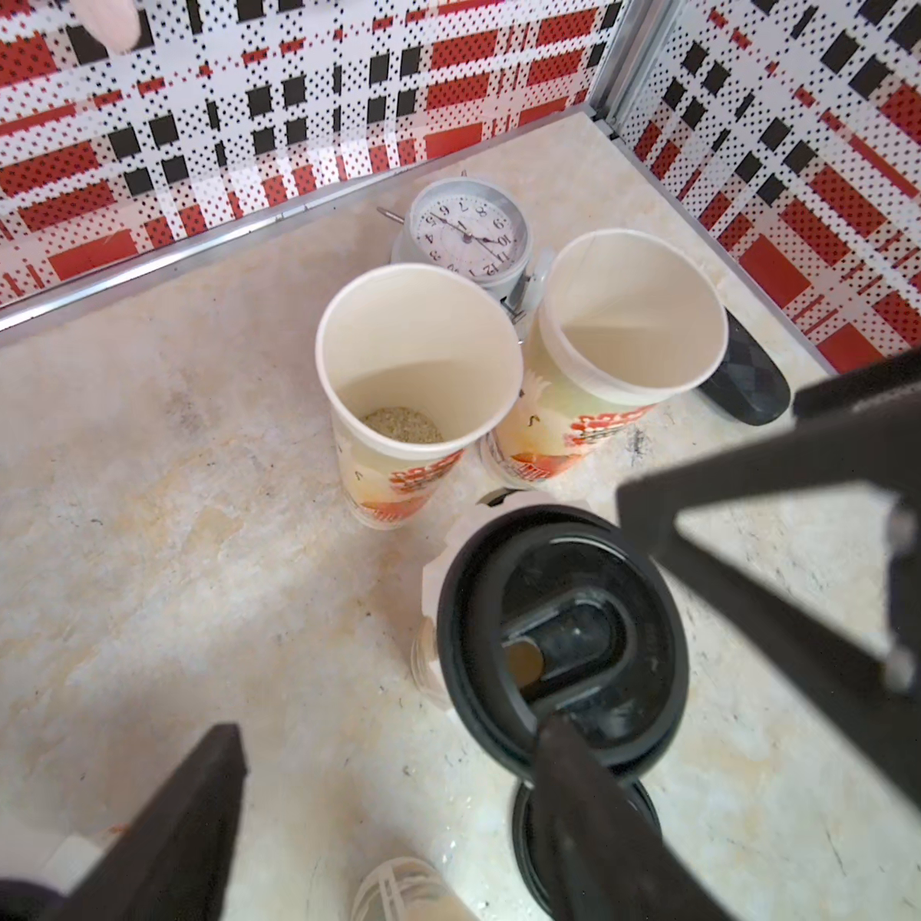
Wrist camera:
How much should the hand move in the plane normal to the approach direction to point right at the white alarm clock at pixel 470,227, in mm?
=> Right: 70mm, up: 52mm
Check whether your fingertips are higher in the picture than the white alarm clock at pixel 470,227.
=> No
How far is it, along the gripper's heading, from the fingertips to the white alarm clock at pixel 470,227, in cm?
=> 39.4cm
